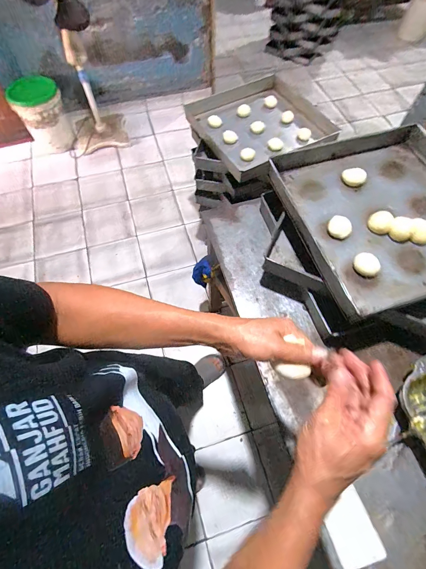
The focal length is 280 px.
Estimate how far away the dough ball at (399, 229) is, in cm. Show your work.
Edge pixels: (400, 216), (400, 242)
True span ≈ 6.4 cm
Apparent span = 242 - 216 = 26 px
Depth = focal length × true span / apparent span = 280 × 6.4 / 26 = 68.9 cm
